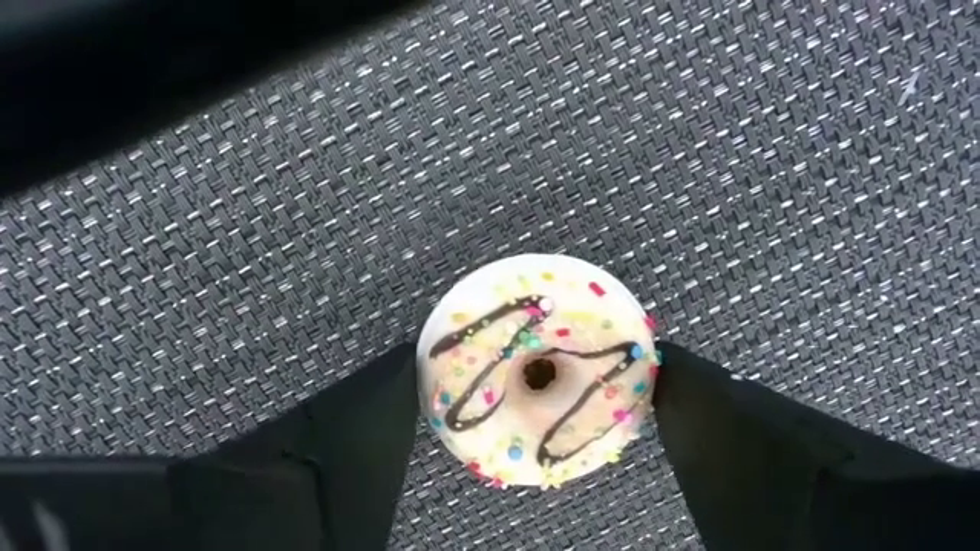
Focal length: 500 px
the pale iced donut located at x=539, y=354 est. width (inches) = 2
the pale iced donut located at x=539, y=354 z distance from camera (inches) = 4
